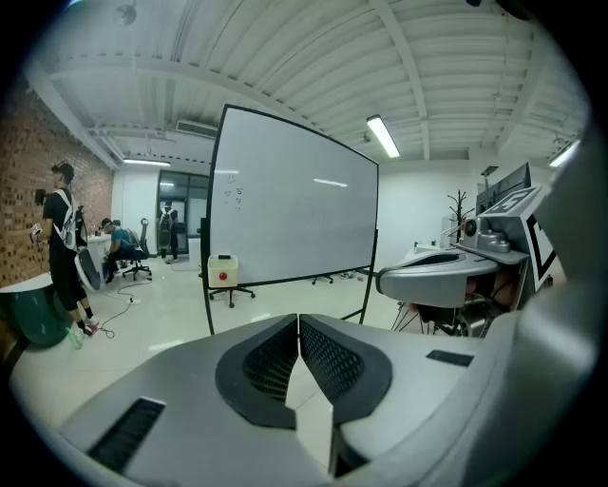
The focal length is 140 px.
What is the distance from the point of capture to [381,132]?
1611mm

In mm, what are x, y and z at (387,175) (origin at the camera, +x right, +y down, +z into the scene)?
(2140, -1656, 3118)

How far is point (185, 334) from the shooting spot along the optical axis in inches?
44.36

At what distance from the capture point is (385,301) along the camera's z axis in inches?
82.37

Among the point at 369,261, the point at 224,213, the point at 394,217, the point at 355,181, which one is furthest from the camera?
the point at 394,217

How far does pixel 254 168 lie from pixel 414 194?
348.6cm

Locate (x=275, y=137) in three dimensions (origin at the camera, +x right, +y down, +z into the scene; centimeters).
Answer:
(-13.7, -54.2, 64.7)

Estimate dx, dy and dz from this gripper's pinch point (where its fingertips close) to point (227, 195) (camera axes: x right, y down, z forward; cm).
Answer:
(-34.0, -25.7, 47.0)

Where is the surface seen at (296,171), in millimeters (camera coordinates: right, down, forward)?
(-29, -377, 732)

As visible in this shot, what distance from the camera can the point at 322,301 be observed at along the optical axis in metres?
2.140

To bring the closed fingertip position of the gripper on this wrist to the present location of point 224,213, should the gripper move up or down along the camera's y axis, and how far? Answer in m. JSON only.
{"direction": "up", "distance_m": 0.176}

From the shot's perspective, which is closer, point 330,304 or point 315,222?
point 315,222

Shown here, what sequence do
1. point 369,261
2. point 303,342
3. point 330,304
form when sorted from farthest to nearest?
1. point 330,304
2. point 369,261
3. point 303,342

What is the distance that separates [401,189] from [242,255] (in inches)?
144.43

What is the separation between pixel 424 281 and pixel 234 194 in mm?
687

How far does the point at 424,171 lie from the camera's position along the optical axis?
2.415 meters

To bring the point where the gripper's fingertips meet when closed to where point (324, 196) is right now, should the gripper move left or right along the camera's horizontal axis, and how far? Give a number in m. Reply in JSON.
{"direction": "right", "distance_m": 0.127}

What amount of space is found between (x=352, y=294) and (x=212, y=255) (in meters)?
2.446

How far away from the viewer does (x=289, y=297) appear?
2.214m

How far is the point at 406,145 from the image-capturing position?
2217mm

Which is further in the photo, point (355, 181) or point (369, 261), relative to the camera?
point (369, 261)

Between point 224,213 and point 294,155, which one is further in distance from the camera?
point 294,155

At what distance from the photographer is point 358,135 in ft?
8.291

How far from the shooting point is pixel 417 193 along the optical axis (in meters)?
2.589

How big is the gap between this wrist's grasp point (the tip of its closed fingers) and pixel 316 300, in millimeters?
2279

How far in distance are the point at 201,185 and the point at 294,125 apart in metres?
4.964

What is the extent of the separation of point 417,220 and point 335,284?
7.550 ft
